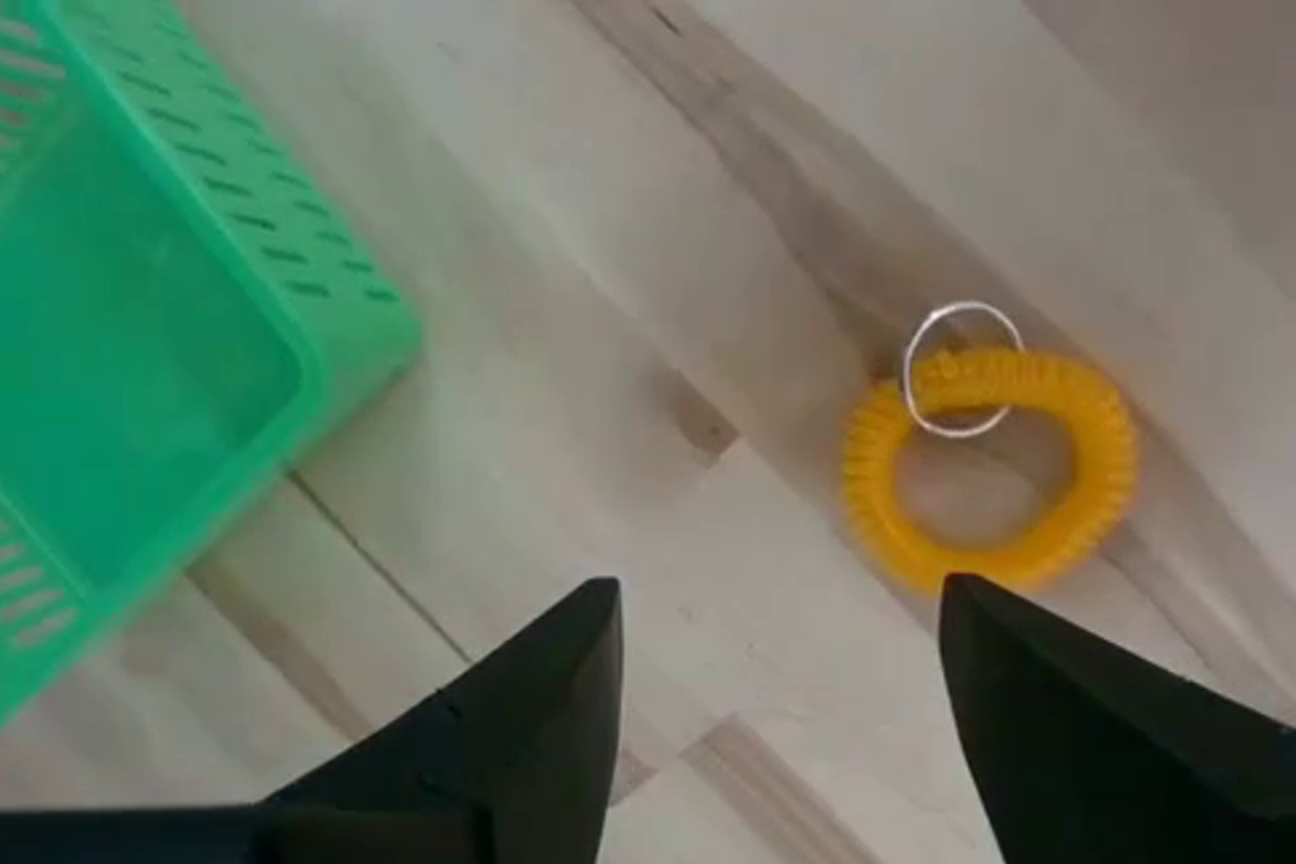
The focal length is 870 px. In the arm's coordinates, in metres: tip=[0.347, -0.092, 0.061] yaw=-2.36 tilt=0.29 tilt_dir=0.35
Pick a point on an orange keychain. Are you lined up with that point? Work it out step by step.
Orange keychain: pixel (988, 465)
Spot straight below the gripper: (856, 498)
Gap right in the picture: about 0.024 m
Gap up in the picture: about 0.007 m
Picture right, in the arm's axes = (cos(yaw), sin(yaw)) = (cos(-2.36), sin(-2.36)) = (-0.710, -0.704)
Picture up, in the arm's axes = (-sin(yaw), cos(yaw)) = (0.704, -0.710)
Move = gap right * picture right + gap up * picture up = 0.024 * (-0.710, -0.704) + 0.007 * (0.704, -0.710) = (-0.012, -0.022) m
New position = tip + move = (0.347, -0.092) + (-0.012, -0.022) = (0.335, -0.114) m
Length of the move = sqrt((-0.012)^2 + (-0.022)^2) = 0.025 m
Lined up (within 0.02 m)? 0.025 >= 0.02, so no
